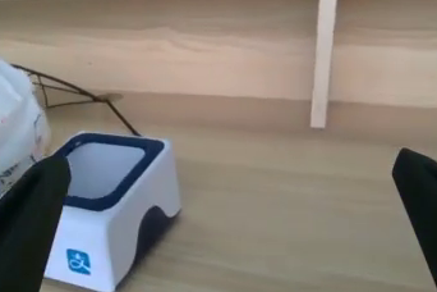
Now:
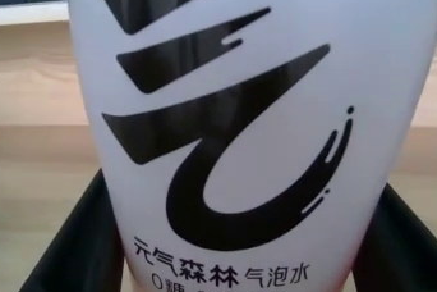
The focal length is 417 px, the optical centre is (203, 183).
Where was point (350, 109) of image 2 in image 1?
out of view
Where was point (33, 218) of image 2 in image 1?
[203, 178]
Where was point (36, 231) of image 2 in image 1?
[212, 190]
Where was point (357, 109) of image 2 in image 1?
out of view
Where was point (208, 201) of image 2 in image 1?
out of view
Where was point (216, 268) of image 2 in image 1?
out of view
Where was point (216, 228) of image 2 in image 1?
out of view
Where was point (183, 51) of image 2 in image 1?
out of view
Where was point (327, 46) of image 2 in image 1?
out of view
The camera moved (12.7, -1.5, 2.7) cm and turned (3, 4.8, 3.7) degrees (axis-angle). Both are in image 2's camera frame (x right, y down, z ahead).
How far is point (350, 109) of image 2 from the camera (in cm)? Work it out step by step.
In image 1: out of view, so can't triangulate
Depth by eye ~ 6.8 cm
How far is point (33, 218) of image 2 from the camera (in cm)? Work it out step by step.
In image 1: (203, 178)
Lens distortion: small
Corrected for the turn = (203, 178) rotated by (-3, -4.8, -3.7) degrees = (168, 201)
Shift in x = 168 - 33 = 135 px
Pixels from centre = 168 - 203 = -35 px
Depth = (focal length * move right - pixels from centre * move ahead) / shift = (417 * 12.7 - (-35) * 2.7) / 135 = (5295.9 - (-94.5)) / 135 = 5390.4 / 135 = 39.9 cm
